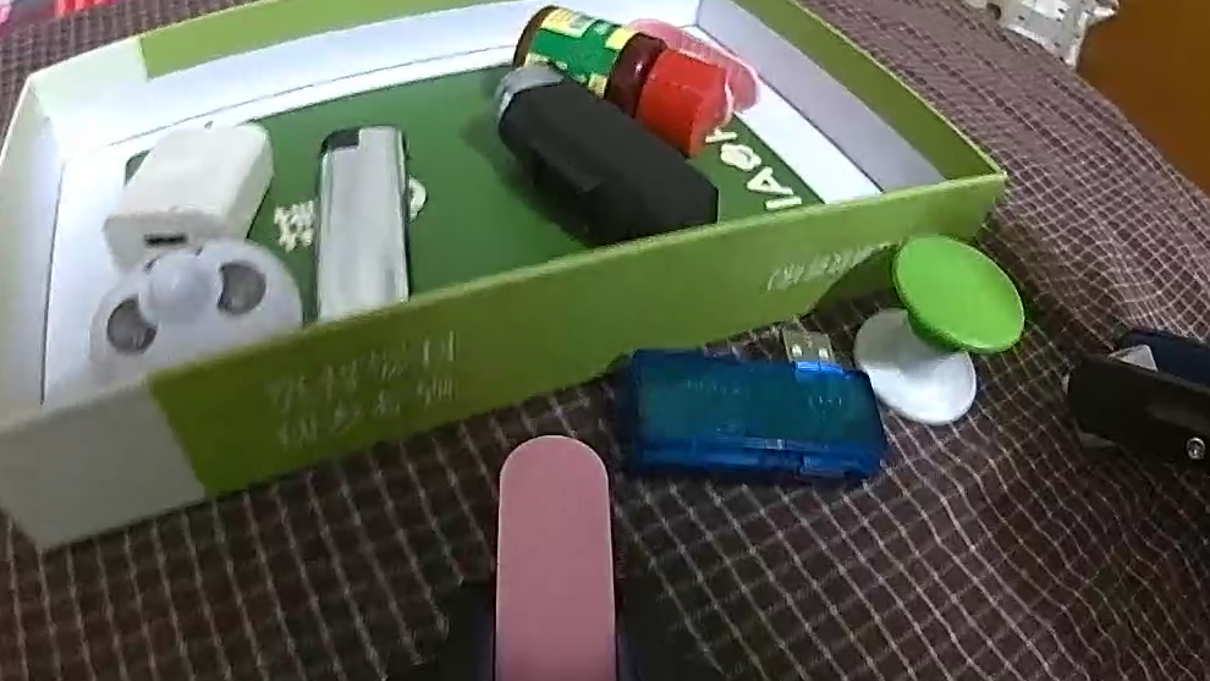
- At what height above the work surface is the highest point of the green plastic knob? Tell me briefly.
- It reaches 30 mm.
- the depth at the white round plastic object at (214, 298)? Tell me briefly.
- 135 mm.
